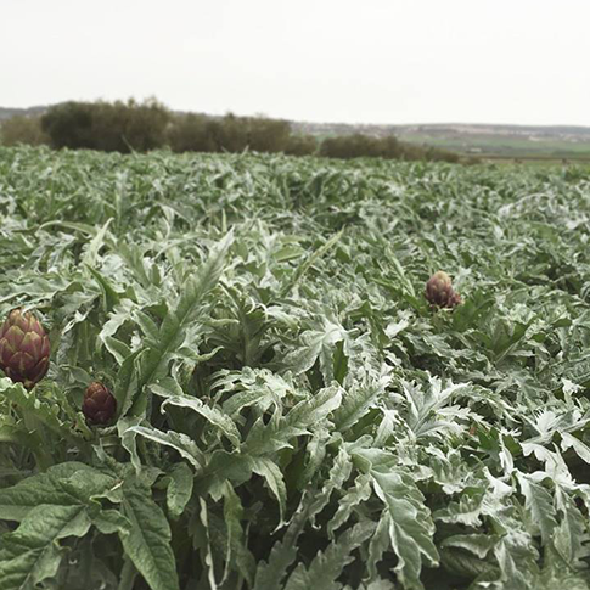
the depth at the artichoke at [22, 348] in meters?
1.45 m
